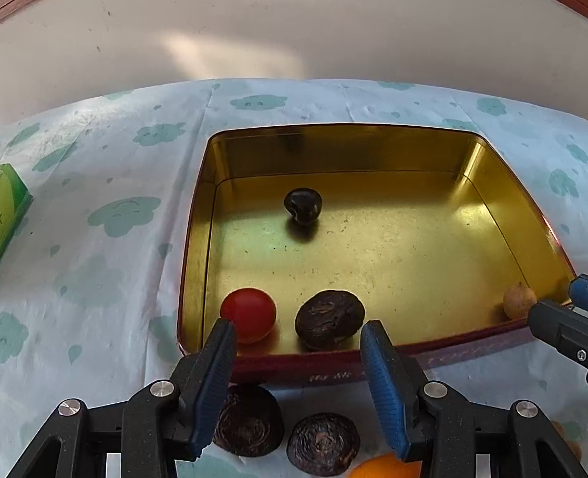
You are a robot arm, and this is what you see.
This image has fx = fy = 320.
depth at the gold tray at column 400, row 254: 22.2 cm
point column 334, row 138 or point column 212, row 39 farther away: point column 212, row 39
the wall at column 295, row 23 / the gold tray at column 400, row 254 distance: 43.7 cm
distant one of point column 272, row 261, the wall at column 295, row 23: the wall at column 295, row 23
point-to-point distance point column 212, row 39–point column 244, row 242: 43.2 cm
Euclidean point column 334, row 138–point column 441, row 165: 10.8 cm
